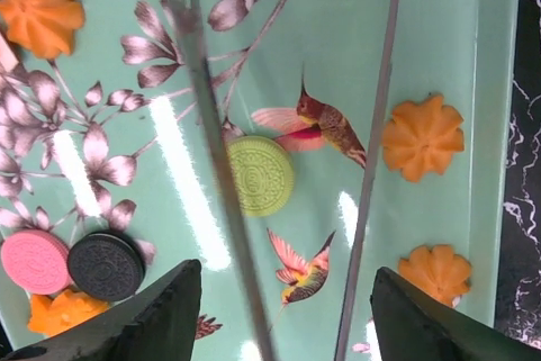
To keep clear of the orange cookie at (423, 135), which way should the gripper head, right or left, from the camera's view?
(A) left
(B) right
(A)
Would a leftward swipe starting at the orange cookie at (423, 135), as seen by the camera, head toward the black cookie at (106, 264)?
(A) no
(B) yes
(B)
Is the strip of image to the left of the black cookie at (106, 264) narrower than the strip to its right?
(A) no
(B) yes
(B)
